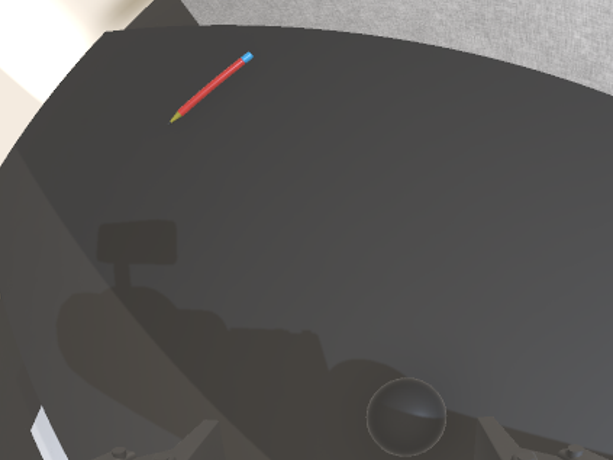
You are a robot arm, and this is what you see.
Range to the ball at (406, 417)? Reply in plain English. The depth at the ball at (406, 417) is 6.8 inches.
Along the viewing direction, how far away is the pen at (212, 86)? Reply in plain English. Seen from the camera, the pen at (212, 86) lies at a depth of 18.0 inches.
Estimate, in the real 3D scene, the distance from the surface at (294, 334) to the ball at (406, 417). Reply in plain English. The direct distance between the surface at (294, 334) and the ball at (406, 417) works out to 4.3 inches.
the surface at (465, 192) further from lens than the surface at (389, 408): yes
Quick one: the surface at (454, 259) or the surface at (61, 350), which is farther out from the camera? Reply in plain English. Between the surface at (61, 350) and the surface at (454, 259), the object deeper in the scene is the surface at (61, 350).
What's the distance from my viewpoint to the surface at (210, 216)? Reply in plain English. Judging by eye, the surface at (210, 216) is 14.1 inches from the camera.
